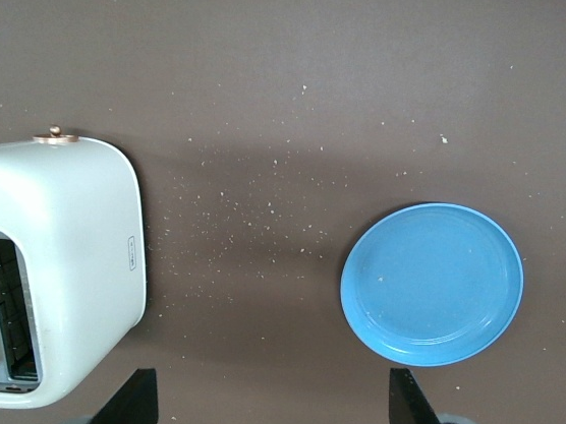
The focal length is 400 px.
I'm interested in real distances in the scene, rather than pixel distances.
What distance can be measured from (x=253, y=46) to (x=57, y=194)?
9.02 inches

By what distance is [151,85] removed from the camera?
0.421 metres

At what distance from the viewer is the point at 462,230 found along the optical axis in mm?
420

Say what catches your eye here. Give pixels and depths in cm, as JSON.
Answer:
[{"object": "white toaster", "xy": [68, 255], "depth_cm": 32.0}]

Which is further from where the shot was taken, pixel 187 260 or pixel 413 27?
pixel 187 260

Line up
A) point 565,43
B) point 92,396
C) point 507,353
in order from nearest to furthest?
point 565,43, point 507,353, point 92,396

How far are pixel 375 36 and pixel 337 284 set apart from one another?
26.8cm

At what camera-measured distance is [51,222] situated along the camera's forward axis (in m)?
0.304

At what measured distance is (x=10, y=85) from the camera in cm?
43.5

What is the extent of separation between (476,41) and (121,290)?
433 millimetres

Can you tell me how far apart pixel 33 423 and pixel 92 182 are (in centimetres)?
42.6

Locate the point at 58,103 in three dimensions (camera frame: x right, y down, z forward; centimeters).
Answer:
(-24.0, -11.6, 43.5)

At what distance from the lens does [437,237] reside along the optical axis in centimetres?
42.6

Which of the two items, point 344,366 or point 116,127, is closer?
point 116,127

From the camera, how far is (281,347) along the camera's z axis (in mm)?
488

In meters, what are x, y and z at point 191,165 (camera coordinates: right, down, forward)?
(-0.099, -0.051, 0.439)

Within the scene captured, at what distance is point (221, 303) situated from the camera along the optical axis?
480 millimetres

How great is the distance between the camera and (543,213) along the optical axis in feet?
1.360
